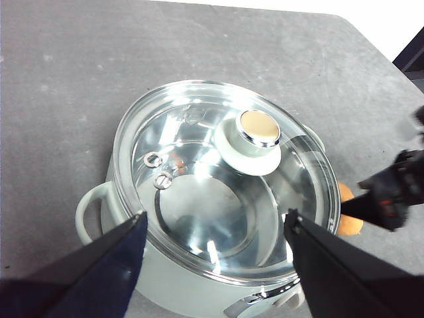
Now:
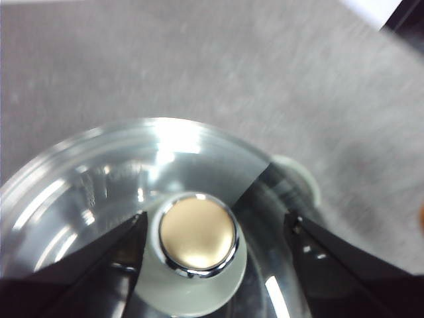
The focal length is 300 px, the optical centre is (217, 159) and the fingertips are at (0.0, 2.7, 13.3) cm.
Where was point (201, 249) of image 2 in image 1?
[262, 133]
